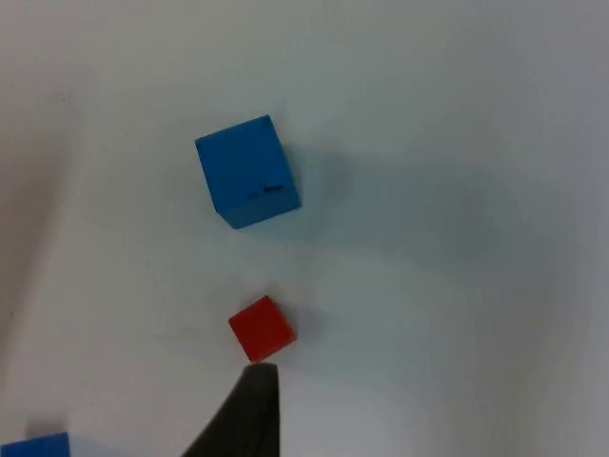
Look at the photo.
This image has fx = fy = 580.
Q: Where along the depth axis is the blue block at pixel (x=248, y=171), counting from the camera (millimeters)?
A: 353 millimeters.
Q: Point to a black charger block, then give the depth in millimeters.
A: I'd need a view that shows the black charger block, and this one doesn't.
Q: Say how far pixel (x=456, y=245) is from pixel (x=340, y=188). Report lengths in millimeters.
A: 86 millimeters.
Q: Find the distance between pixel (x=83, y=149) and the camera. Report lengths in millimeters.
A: 428 millimeters.
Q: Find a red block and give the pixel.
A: (x=263, y=327)
